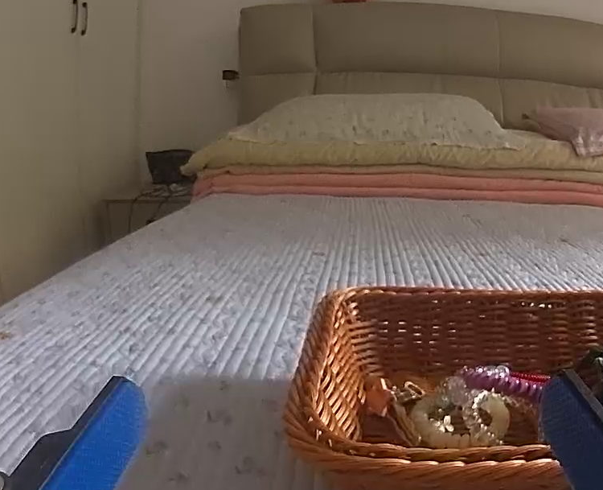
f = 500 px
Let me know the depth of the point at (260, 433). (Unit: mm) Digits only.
283
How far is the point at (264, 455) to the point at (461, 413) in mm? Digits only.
111
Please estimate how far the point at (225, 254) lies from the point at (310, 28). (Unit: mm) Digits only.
1293
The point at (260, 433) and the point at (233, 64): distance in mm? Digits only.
1847
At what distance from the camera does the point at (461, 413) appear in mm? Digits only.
237
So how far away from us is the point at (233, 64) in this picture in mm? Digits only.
1907
